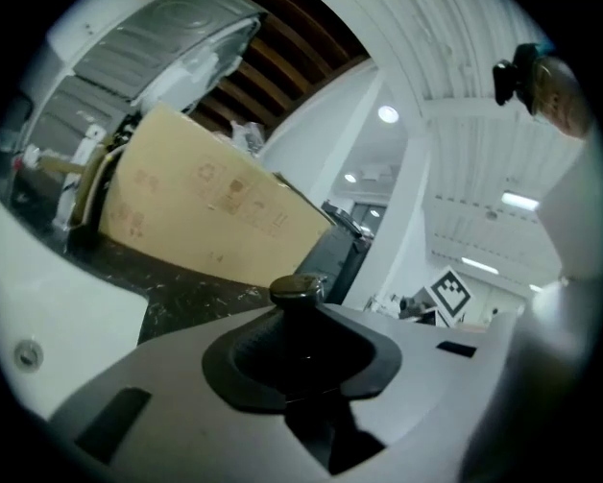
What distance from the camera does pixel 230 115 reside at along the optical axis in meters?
1.254

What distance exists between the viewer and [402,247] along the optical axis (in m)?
1.060

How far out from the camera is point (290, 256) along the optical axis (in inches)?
15.96

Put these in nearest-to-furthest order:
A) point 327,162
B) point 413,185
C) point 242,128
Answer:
1. point 242,128
2. point 327,162
3. point 413,185

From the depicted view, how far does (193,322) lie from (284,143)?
5.154 ft

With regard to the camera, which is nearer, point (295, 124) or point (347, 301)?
point (347, 301)

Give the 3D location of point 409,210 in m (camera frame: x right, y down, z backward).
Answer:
(0.920, -0.255, -1.056)

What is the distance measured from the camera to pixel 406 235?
1.051 meters

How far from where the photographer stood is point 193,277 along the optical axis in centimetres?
24.8

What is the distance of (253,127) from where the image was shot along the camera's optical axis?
35.7 cm

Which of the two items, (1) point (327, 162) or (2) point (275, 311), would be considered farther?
(1) point (327, 162)

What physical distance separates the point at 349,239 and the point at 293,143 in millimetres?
939

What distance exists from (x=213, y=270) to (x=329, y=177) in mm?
647

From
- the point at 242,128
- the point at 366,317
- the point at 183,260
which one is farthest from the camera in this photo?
the point at 242,128

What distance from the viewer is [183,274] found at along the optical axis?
9.30 inches

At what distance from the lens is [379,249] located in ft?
3.757

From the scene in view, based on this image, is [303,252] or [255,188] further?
[303,252]

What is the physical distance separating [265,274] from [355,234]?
95.3 centimetres

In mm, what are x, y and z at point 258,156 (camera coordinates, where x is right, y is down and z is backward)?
(-132, -262, -398)

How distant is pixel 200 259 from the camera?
271 millimetres

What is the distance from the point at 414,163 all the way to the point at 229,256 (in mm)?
1723

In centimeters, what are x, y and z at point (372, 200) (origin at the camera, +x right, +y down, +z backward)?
(205.2, -118.8, -387.8)

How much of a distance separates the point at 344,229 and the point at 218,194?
0.913m
